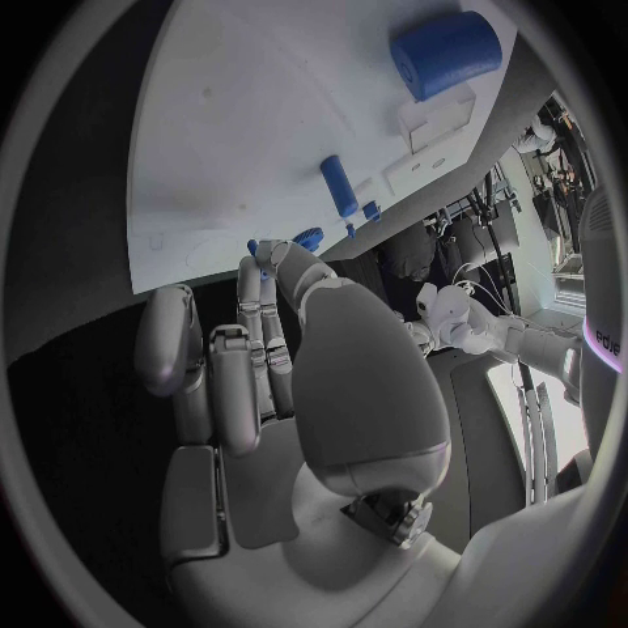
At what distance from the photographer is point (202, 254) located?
6.26 inches

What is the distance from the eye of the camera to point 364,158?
142mm

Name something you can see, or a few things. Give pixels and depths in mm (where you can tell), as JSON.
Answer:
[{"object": "fat cylinder", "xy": [445, 54]}, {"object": "lone peg", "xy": [340, 185], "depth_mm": 114}, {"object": "white board", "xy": [262, 119], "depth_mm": 72}]

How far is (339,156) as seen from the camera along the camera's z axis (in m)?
0.130

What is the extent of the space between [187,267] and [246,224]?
0.254 feet

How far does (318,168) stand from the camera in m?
0.134

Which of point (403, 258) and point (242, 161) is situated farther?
point (403, 258)

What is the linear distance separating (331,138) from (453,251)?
105.52 inches

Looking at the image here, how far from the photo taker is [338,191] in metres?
0.115

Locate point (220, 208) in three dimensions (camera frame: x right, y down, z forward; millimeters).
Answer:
(-68, -64, 116)

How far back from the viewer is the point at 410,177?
0.200m

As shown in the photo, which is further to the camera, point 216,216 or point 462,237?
point 462,237

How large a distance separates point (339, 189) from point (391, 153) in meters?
0.096

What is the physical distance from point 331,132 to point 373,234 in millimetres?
453

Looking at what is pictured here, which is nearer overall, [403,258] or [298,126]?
[298,126]

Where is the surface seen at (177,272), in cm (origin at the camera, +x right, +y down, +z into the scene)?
(-14.3, -3.6, 15.7)

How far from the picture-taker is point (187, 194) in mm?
84

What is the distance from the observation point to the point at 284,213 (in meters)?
0.178
